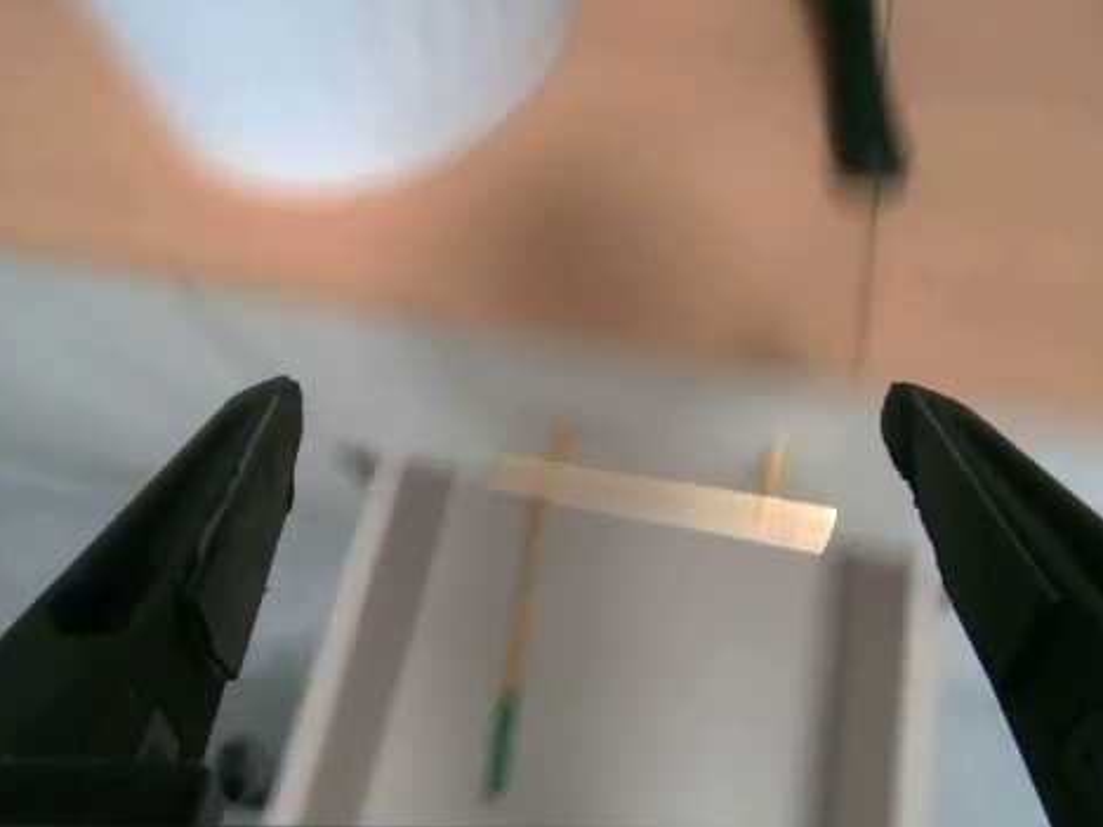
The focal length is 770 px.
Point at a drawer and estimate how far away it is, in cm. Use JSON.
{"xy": [729, 703], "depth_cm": 58.9}
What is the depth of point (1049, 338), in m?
0.204
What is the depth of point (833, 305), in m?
0.213
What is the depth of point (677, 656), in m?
0.605
